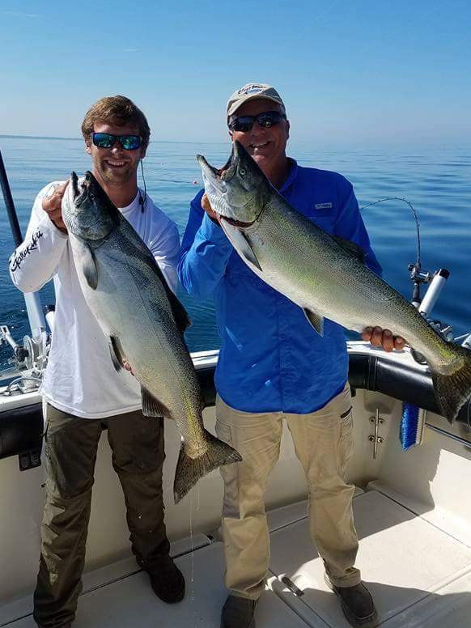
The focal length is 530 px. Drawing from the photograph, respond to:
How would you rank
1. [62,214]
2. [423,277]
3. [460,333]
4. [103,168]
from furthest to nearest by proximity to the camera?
1. [460,333]
2. [423,277]
3. [103,168]
4. [62,214]

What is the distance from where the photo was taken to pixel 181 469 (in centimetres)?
254

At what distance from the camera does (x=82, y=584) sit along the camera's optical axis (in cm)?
320

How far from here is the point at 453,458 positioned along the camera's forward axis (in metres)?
3.97

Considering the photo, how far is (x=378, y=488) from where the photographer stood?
14.5 ft

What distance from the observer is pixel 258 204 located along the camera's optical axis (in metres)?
2.21

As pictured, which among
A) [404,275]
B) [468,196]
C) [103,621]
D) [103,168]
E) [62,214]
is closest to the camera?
[62,214]

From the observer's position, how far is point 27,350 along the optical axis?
342 centimetres

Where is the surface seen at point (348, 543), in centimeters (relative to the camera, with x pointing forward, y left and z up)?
(313, -65, -132)

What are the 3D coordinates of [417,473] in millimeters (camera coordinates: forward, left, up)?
(4240, -1425, -1249)

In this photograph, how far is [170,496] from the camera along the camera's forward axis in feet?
12.4

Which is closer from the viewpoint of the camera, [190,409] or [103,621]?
[190,409]

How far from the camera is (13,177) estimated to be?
2360cm

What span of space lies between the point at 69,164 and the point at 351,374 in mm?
30825

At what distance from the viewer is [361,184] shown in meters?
19.3

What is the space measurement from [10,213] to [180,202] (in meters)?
14.0

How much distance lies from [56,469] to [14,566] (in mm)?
975

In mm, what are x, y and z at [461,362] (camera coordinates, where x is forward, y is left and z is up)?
(2444, -1033, -217)

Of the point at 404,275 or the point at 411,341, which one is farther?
the point at 404,275

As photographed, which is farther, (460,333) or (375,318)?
(460,333)

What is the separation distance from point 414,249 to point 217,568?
9.46 metres

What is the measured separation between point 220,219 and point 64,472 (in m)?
1.57

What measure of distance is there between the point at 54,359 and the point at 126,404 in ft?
1.47
